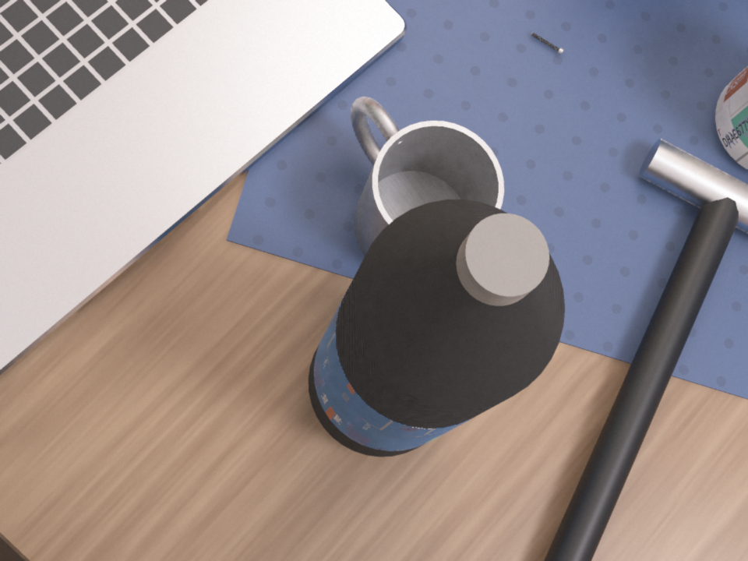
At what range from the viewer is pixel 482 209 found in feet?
1.612

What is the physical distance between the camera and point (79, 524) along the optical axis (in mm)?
679

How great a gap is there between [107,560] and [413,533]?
175 millimetres

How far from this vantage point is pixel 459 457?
717 mm

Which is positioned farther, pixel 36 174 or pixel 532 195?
pixel 532 195

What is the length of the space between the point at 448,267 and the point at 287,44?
0.345m

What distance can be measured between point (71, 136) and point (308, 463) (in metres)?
0.239

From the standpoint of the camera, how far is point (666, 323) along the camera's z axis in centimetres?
72.6

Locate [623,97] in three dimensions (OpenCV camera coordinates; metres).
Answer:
(0.162, -0.119, 0.783)

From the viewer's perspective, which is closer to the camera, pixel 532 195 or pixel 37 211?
pixel 37 211

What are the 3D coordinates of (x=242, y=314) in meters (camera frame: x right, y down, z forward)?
(-0.078, 0.020, 0.719)

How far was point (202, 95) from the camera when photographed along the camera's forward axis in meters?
0.732

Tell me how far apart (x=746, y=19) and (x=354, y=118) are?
29.1 cm

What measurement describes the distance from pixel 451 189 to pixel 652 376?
6.55 inches

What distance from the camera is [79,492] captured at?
68.3 cm

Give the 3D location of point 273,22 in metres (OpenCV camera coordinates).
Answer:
(-0.062, -0.160, 0.749)

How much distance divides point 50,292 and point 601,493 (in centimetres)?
33.8

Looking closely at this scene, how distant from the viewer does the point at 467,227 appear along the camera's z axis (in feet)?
1.496

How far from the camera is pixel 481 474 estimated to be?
71.6 cm

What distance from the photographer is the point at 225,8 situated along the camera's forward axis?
0.747 meters
